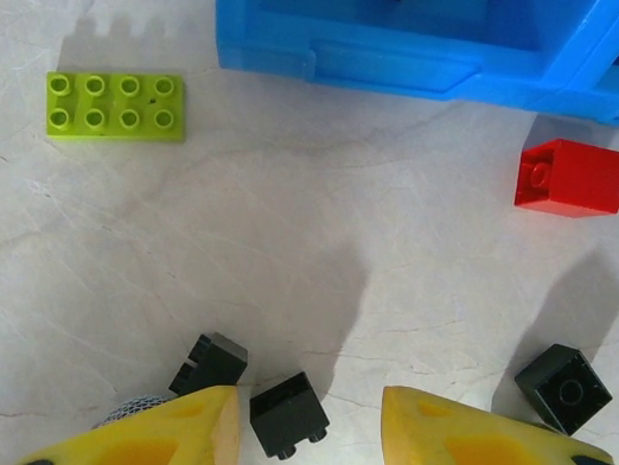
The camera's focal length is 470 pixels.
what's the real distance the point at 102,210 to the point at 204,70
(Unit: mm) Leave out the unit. 88
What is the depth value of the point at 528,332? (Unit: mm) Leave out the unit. 256
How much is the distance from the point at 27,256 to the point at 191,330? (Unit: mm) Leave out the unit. 87
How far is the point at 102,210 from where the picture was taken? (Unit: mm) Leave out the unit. 229
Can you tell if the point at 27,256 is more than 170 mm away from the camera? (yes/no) yes
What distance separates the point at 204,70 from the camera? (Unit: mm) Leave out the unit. 239
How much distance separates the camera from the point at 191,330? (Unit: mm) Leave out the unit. 232
